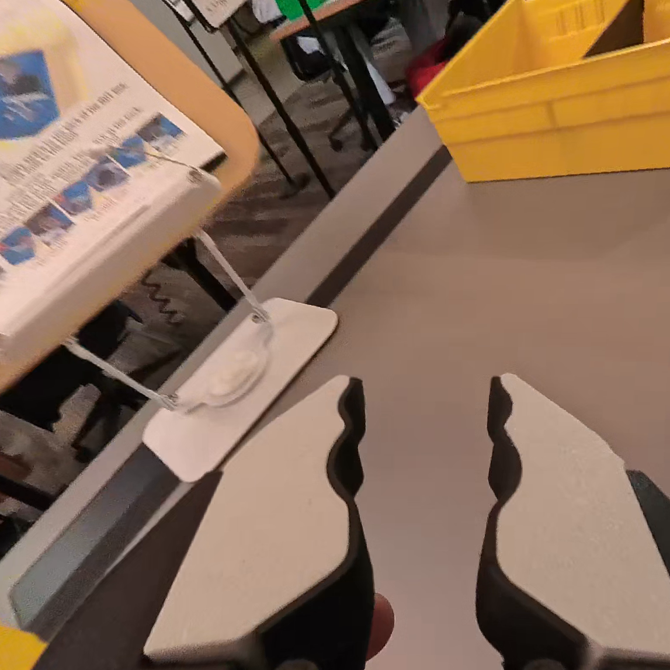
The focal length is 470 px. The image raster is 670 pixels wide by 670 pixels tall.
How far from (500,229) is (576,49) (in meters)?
0.270

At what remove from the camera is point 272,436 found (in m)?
0.103

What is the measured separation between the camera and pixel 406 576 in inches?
10.42

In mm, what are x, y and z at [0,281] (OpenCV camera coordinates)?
(-245, -32, 428)

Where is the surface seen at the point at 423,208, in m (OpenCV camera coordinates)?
(0.113, -0.146, 0.590)

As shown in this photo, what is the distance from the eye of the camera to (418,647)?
23.1cm

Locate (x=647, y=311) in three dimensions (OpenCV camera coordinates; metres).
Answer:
(0.218, -0.017, 0.301)

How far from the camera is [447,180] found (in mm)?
603

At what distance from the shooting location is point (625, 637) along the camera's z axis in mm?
50

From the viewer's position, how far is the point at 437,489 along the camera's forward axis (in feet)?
0.976

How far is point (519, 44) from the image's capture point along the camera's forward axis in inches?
23.53

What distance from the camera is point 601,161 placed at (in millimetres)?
430

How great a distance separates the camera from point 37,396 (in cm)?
184.3
